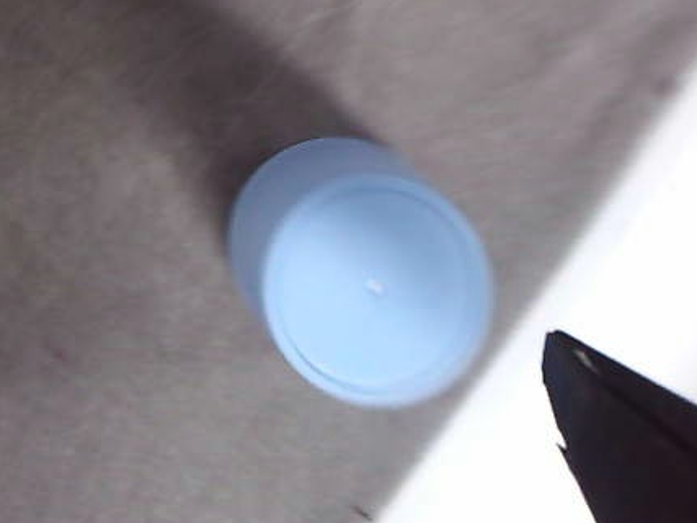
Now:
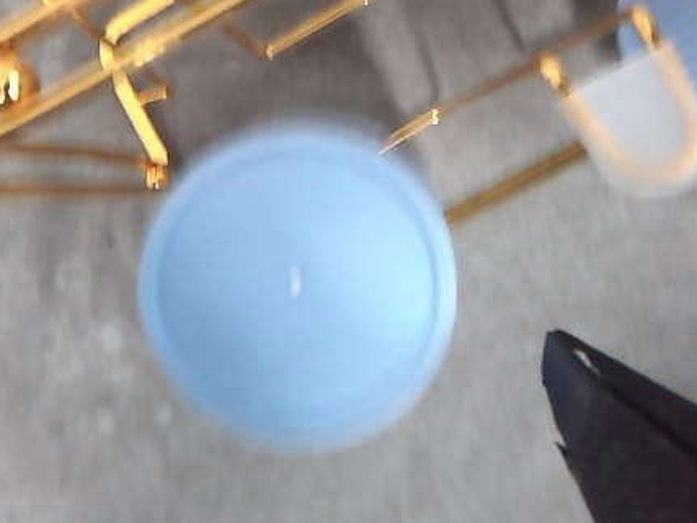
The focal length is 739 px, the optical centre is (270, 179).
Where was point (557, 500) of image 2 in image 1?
[138, 215]
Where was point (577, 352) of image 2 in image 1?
on the gripper
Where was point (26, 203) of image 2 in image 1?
out of view
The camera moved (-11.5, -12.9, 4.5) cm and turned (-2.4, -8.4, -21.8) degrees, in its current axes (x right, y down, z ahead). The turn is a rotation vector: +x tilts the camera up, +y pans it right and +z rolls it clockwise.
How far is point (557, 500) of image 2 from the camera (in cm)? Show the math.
In image 1: (138, 215)
Lens distortion: small
With the camera's turn undone = (138, 215) rotated by (2.4, 8.4, 21.8) degrees = (247, 154)
Shift in y = 154 - 500 = -346 px
Pixels from centre = 154 - 179 = -25 px
Depth = (focal length × move down - pixels from centre × move ahead) / shift = (739 × (-12.9) - (-25) × 4.5) / (-346) = (-9533.1 - (-112.5)) / (-346) = -9420.6 / (-346) = 27.2 cm
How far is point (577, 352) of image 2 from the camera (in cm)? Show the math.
In image 1: it moves with the camera, so can't triangulate
Depth by eye ≈ 11.3 cm
